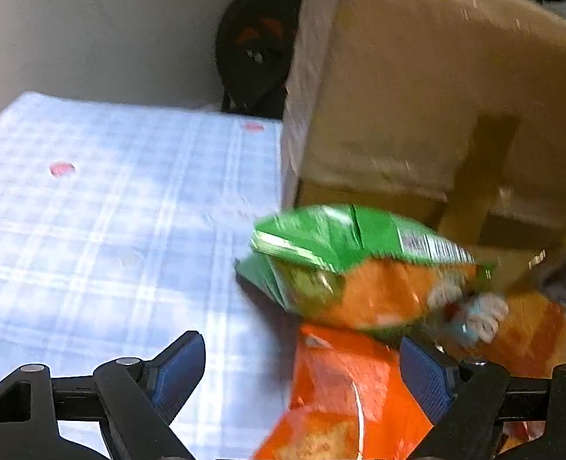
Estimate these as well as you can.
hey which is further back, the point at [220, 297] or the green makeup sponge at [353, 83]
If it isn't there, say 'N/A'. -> N/A
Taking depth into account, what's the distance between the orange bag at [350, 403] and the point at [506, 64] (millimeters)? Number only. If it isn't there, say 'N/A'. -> 184
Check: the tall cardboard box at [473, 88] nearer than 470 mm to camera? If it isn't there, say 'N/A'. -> yes
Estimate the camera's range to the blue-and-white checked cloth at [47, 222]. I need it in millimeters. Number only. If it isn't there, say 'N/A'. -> 324
